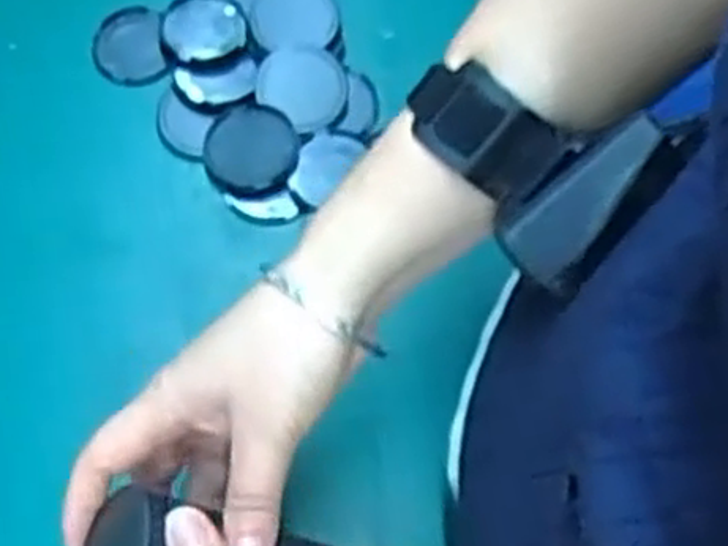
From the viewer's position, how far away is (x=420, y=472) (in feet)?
2.196

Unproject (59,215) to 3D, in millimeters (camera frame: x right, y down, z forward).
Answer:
(-168, -32, 607)

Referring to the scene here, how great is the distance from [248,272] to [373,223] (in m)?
0.186

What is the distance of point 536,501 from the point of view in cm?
37.4

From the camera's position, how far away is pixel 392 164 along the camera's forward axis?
42.7 cm

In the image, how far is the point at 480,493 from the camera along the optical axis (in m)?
0.431

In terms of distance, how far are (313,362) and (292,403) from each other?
1.7 cm

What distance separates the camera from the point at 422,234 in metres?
0.421

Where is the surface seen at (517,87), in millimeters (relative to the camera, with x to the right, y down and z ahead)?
(53, -67, 406)

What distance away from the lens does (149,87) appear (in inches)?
24.35

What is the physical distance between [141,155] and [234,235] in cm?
7.0

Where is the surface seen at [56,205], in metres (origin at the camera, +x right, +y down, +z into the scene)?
(-0.170, -0.037, 0.609)

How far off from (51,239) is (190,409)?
0.211m

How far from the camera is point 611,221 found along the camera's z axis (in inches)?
15.71

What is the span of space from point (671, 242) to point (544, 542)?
10.3 cm

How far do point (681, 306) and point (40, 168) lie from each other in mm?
404

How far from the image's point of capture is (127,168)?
60.8cm

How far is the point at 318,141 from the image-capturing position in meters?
0.615
